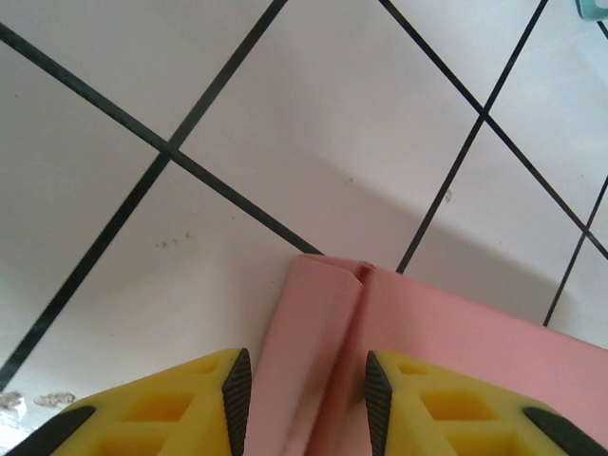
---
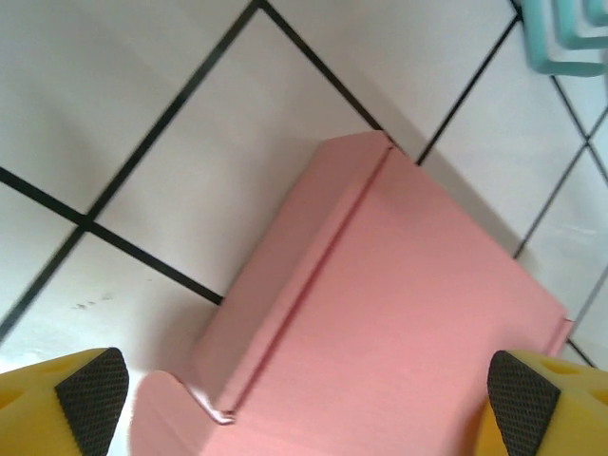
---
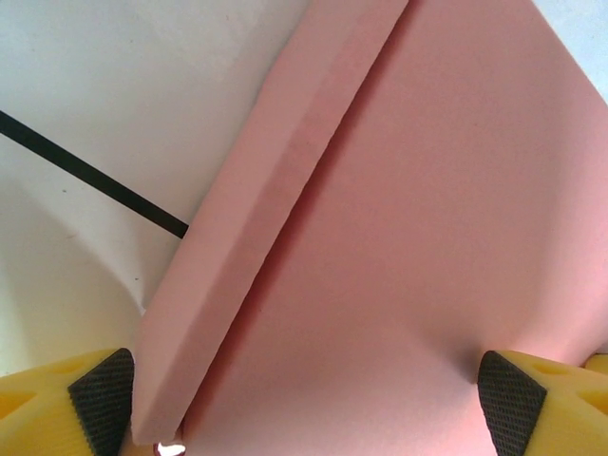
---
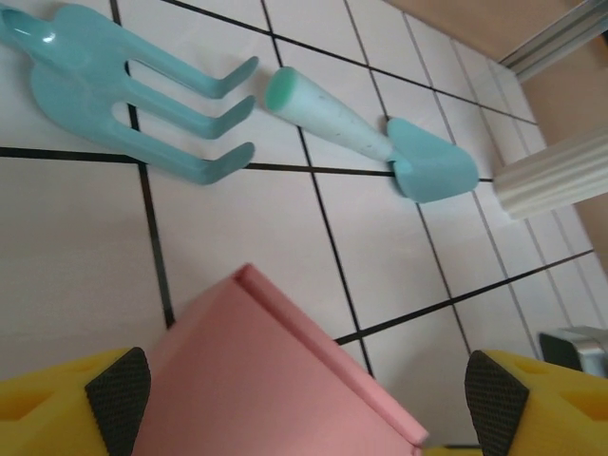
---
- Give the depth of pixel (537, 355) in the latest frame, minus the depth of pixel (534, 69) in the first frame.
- 13.3 centimeters.
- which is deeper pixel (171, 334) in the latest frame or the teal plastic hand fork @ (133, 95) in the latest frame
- The teal plastic hand fork @ (133, 95) in the latest frame.
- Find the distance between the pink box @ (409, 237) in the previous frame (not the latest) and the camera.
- About 7.9 centimeters.
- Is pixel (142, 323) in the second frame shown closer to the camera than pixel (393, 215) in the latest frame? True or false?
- True.
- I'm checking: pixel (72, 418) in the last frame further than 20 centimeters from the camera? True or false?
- False.
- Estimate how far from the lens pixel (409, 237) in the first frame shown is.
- About 15.9 centimeters.
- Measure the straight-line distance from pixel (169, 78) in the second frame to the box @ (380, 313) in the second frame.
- About 11.1 centimeters.
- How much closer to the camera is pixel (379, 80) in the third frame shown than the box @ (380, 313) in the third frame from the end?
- 6.9 centimeters.
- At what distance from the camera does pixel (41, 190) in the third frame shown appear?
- About 8.3 centimeters.
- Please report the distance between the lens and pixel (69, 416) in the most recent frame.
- About 6.5 centimeters.
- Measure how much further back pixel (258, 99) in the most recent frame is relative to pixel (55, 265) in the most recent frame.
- About 8.8 centimeters.
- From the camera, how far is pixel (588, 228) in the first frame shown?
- About 21.1 centimeters.
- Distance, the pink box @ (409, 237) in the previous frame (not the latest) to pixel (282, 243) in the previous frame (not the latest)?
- About 2.9 centimeters.
